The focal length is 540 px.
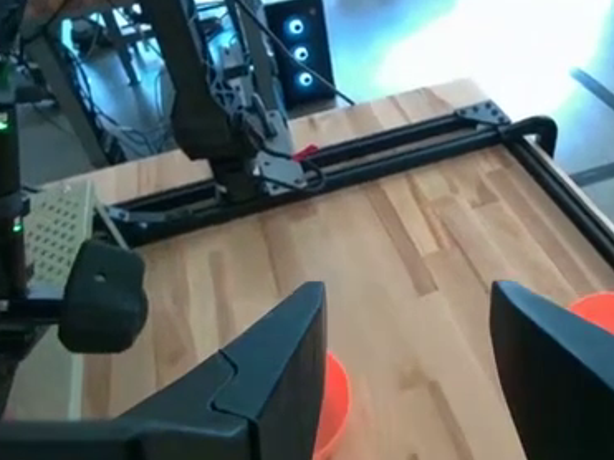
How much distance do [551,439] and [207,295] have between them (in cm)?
57.0

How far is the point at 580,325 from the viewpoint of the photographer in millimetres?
82

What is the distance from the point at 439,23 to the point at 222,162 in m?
2.566

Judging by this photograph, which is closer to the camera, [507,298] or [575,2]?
[507,298]

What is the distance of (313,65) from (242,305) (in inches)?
74.39

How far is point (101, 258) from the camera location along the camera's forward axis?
0.350 m

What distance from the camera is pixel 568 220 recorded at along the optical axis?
24.03 inches

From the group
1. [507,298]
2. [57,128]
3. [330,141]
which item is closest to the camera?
[507,298]

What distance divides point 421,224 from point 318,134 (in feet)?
0.776

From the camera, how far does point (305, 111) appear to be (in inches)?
95.92

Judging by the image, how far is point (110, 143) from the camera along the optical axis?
1804mm

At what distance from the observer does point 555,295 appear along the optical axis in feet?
1.778

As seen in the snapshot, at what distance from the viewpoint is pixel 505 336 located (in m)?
0.096

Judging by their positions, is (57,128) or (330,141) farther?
(57,128)

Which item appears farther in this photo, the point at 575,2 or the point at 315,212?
the point at 575,2

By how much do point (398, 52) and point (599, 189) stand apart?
1320mm

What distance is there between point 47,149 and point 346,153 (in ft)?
6.900

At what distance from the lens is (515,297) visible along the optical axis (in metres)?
0.094

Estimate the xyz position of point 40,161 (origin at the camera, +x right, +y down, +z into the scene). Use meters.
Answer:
(-1.119, -0.293, 2.415)

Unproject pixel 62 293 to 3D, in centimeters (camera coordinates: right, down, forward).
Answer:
(-14.9, 3.9, 35.1)

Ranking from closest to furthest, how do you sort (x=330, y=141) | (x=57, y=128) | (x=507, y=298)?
(x=507, y=298), (x=330, y=141), (x=57, y=128)

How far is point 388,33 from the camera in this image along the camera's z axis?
9.410ft

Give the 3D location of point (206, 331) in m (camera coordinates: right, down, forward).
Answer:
(-0.105, 0.108, 0.592)
